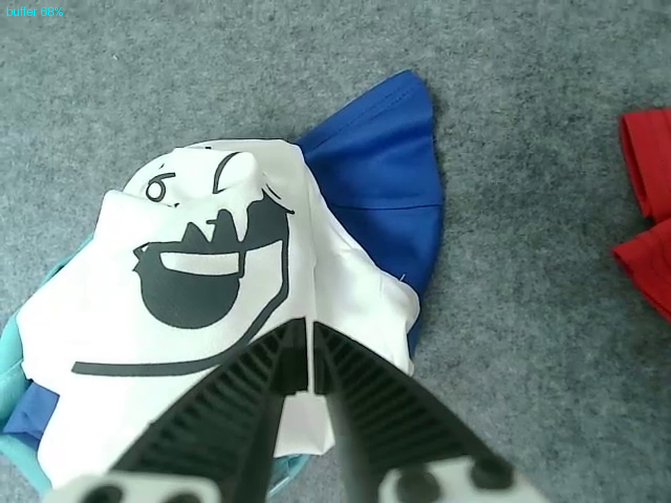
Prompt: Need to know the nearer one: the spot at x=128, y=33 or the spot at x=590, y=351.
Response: The closer one is the spot at x=590, y=351.

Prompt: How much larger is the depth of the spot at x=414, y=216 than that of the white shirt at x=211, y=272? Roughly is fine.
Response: My estimate is 0.08m.

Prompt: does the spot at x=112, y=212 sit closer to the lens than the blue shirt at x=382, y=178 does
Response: Yep.

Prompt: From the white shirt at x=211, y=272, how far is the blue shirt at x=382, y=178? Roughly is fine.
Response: Best guess: 0.12m.

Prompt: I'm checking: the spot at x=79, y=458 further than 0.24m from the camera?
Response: Nope.

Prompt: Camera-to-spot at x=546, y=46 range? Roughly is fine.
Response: Roughly 0.27m from the viewpoint.

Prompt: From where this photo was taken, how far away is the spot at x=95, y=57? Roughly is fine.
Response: I'd say 0.34m.

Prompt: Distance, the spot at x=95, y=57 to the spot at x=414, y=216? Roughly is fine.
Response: Best guess: 0.26m.

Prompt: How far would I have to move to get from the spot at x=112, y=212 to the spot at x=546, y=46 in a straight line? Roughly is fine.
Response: About 0.25m.

